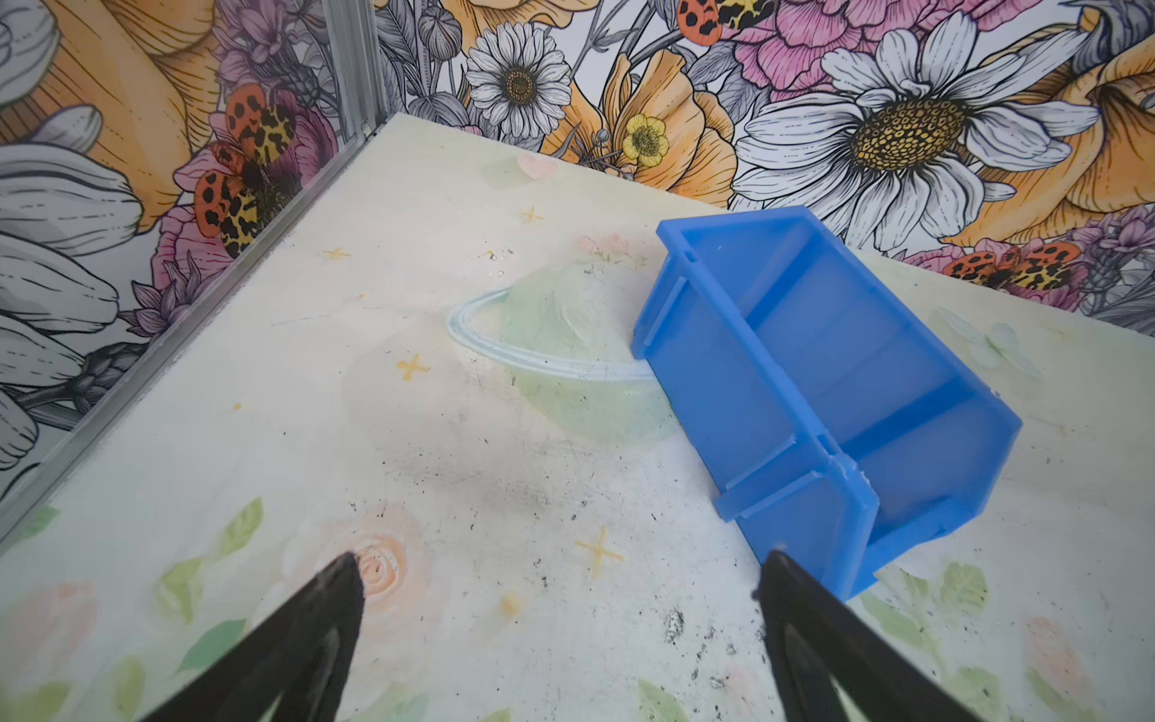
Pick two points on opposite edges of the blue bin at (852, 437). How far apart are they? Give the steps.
Real span ~ 17.7 cm
Edges: (712, 476), (892, 295)
Span in the image = sqrt((892 - 712)**2 + (476 - 295)**2) = 255 px
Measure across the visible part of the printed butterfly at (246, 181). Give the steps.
Real span ~ 14.0 cm
Edges: (223, 242), (277, 104)
Span in the image = sqrt((277 - 223)**2 + (242 - 104)**2) = 148 px
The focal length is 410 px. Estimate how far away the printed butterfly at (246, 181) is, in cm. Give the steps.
Distance = focal length * real span / span in the image = 410 * 14.0 / 148 = 38.8 cm
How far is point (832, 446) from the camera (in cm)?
21.3
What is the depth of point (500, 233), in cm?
43.8
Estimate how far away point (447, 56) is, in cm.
49.1
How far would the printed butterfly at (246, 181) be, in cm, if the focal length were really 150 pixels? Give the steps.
Distance = focal length * real span / span in the image = 150 * 14.0 / 148 = 14.2 cm
